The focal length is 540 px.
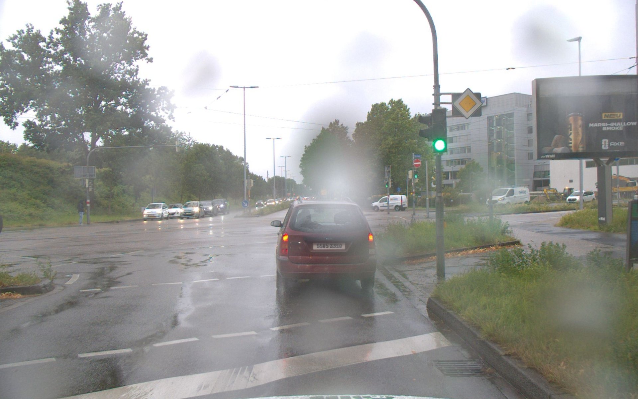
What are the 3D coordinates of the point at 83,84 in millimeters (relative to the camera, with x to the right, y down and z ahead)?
(-22812, -10032, 50835)

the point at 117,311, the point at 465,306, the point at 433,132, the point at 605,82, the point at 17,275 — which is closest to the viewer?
the point at 465,306

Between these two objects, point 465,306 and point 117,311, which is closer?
point 465,306

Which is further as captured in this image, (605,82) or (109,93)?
(109,93)

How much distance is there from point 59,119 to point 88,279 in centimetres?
5240

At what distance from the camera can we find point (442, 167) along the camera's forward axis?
10.5 m

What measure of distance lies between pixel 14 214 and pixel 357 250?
35420 millimetres

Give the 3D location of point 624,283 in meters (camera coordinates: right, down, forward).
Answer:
(3.90, 1.09, 6.98)

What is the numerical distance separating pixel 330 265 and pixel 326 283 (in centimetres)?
26

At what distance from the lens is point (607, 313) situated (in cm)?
519

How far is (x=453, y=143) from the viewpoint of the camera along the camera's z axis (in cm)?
1050

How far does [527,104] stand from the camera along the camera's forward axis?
1012 cm

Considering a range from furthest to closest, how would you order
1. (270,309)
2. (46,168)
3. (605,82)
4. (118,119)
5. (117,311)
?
(46,168)
(118,119)
(605,82)
(270,309)
(117,311)

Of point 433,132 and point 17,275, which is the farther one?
point 433,132

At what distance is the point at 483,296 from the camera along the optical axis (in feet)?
21.9

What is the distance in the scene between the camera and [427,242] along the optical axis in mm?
13317

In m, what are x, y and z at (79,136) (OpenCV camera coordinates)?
(-27.51, -6.37, 60.38)

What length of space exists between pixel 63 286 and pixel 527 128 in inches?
349

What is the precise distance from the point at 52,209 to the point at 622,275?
4740 centimetres

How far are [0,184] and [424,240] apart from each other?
4695 cm

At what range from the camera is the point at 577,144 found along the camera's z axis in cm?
1951

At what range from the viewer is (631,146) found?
63.6ft

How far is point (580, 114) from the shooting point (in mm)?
19493
